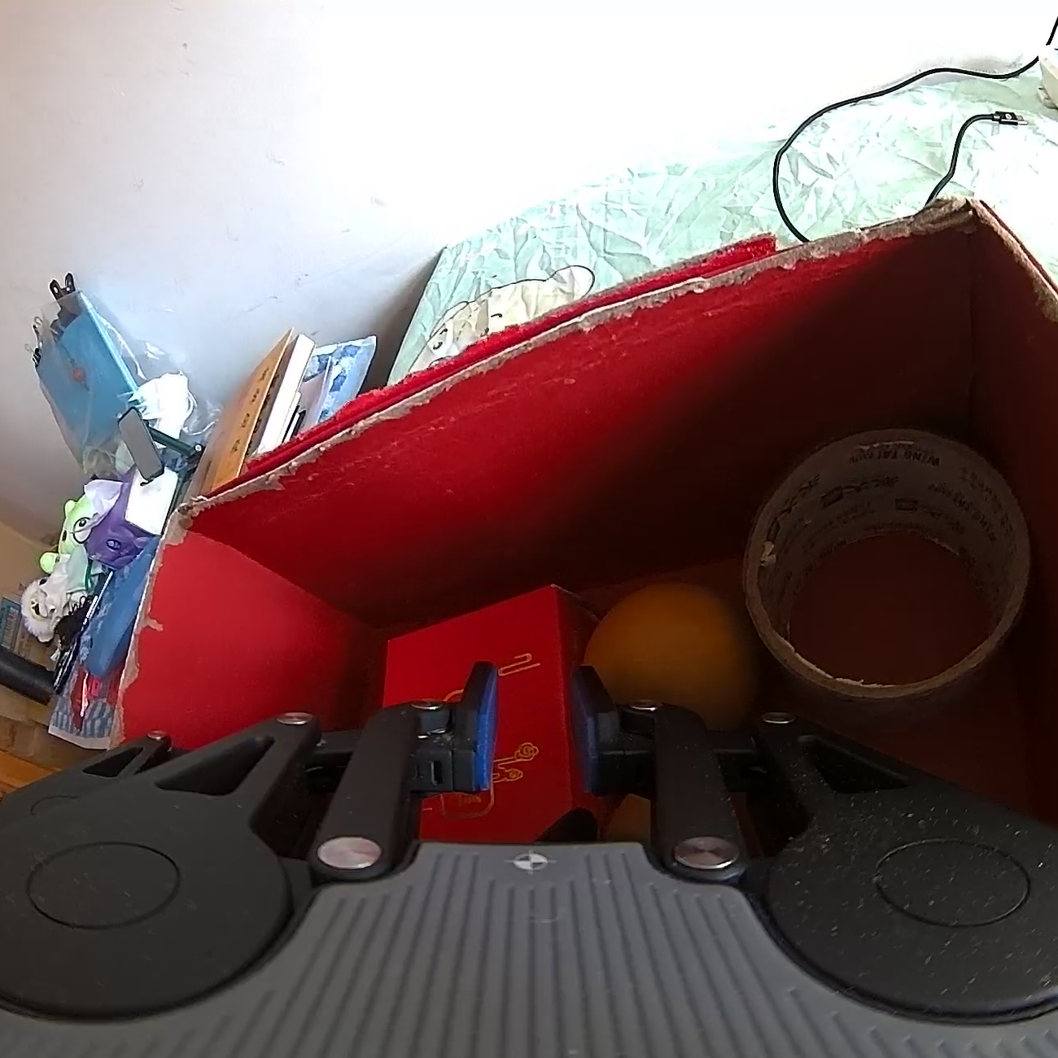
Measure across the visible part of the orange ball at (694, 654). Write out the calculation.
Actual size ≈ 5.1 cm
Endpoints: (597, 627), (758, 672)
Size in the image = √((758 - 597)² + (672 - 627)²) = 167 px
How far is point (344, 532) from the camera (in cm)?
23.1
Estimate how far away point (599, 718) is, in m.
0.106
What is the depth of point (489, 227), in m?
0.519
